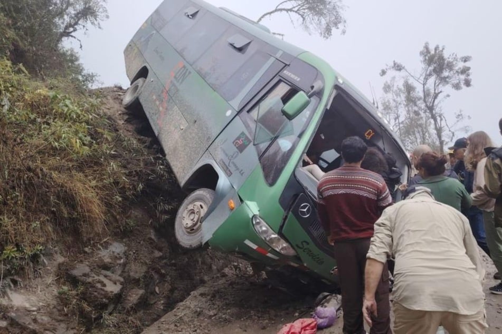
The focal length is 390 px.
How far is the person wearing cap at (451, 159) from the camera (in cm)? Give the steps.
Opposite edges: (450, 148), (451, 169)
Real span ~ 30.3 cm
Apparent span = sqrt((451 - 450)**2 + (169 - 148)**2) = 21 px
Distance from the camera = focal length * real span / apparent span = 390 * 30.3 / 21 = 562.7 cm
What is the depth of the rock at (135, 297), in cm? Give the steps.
Opposite edges: (144, 289), (125, 309)
Real span ~ 28.9 cm
Apparent span = sqrt((144 - 125)**2 + (309 - 289)**2) = 28 px
Distance from the camera = focal length * real span / apparent span = 390 * 28.9 / 28 = 402.5 cm
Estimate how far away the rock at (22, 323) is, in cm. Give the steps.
Opposite edges: (6, 327), (35, 327)
Real span ~ 23.4 cm
Apparent span = 35 - 6 = 29 px
Distance from the camera = focal length * real span / apparent span = 390 * 23.4 / 29 = 314.7 cm
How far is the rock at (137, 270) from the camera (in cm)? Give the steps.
Opposite edges: (126, 268), (147, 268)
Real span ~ 24.0 cm
Apparent span = 147 - 126 = 21 px
Distance from the camera = focal length * real span / apparent span = 390 * 24.0 / 21 = 445.7 cm
